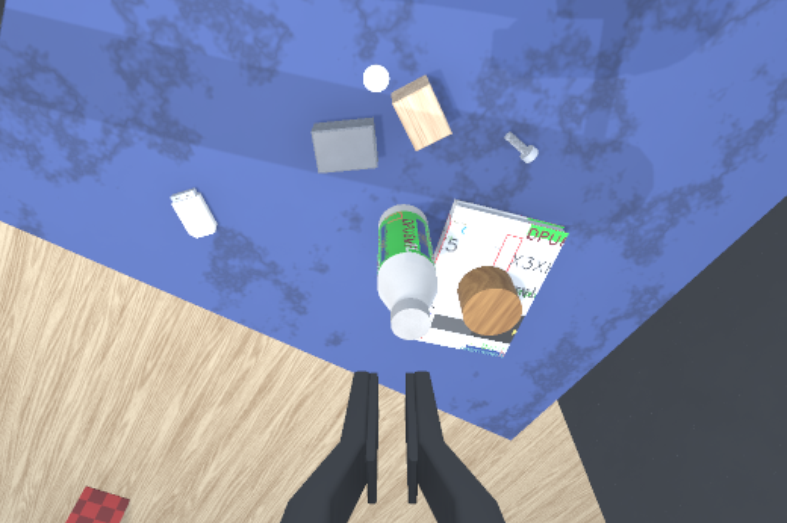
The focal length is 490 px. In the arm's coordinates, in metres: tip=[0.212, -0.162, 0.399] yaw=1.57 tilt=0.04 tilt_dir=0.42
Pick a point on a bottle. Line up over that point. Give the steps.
Bottle: pixel (406, 271)
Where the gripper would land: (384, 108)
Error right in the picture ≈ 0.015 m
Error up in the picture ≈ -0.097 m
Picture right, in the arm's axes = (cos(yaw), sin(yaw)) = (cos(1.57), sin(1.57)) = (0.001, 1.000)
Picture up, in the arm's axes = (-sin(yaw), cos(yaw)) = (-1.000, 0.001)
Move = error right × picture right + error up × picture up = 0.015 × (0.001, 1.000) + (-0.097) × (-1.000, 0.001) = (0.097, 0.015) m
Goal = tip + move = (0.212, -0.162) + (0.097, 0.015) = (0.309, -0.147) m
Distance to move = √(0.097² + 0.015²) = 0.098 m
Lined up to begin with (within 0.02 m)? 0.098 ≥ 0.02, so no
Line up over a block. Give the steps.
Block: pixel (419, 114)
Where the gripper would land: (384, 108)
Error right in the picture ≈ 0.028 m
Error up in the picture ≈ 0.006 m
Picture right, in the arm's axes = (cos(yaw), sin(yaw)) = (cos(1.57), sin(1.57)) = (0.001, 1.000)
Picture up, in the arm's axes = (-sin(yaw), cos(yaw)) = (-1.000, 0.001)
Move = error right × picture right + error up × picture up = 0.028 × (0.001, 1.000) + 0.006 × (-1.000, 0.001) = (-0.006, 0.028) m
Goal = tip + move = (0.212, -0.162) + (-0.006, 0.028) = (0.206, -0.134) m
Distance to move = √((-0.006)² + 0.028²) = 0.029 m
Lined up to begin with (within 0.02 m)? 0.029 ≥ 0.02, so no
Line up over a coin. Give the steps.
Coin: pixel (376, 77)
Where the gripper would land: (384, 108)
Error right in the picture ≈ -0.007 m
Error up in the picture ≈ 0.027 m
Picture right, in the arm's axes = (cos(yaw), sin(yaw)) = (cos(1.57), sin(1.57)) = (0.001, 1.000)
Picture up, in the arm's axes = (-sin(yaw), cos(yaw)) = (-1.000, 0.001)
Move = error right × picture right + error up × picture up = -0.007 × (0.001, 1.000) + 0.027 × (-1.000, 0.001) = (-0.027, -0.007) m
Goal = tip + move = (0.212, -0.162) + (-0.027, -0.007) = (0.185, -0.169) m
Distance to move = √((-0.027)² + (-0.007)²) = 0.028 m
Lined up to begin with (within 0.02 m)? 0.028 ≥ 0.02, so no
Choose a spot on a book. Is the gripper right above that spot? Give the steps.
Book: pixel (488, 247)
Where the gripper would land: (384, 108)
Error right in the picture ≈ 0.102 m
Error up in the picture ≈ -0.135 m
Picture right, in the arm's axes = (cos(yaw), sin(yaw)) = (cos(1.57), sin(1.57)) = (0.001, 1.000)
Picture up, in the arm's axes = (-sin(yaw), cos(yaw)) = (-1.000, 0.001)
Move = error right × picture right + error up × picture up = 0.102 × (0.001, 1.000) + (-0.135) × (-1.000, 0.001) = (0.135, 0.102) m
Goal = tip + move = (0.212, -0.162) + (0.135, 0.102) = (0.347, -0.060) m
Distance to move = √(0.135² + 0.102²) = 0.169 m
Lined up (within 0.02 m)? 0.169 ≥ 0.02, so no
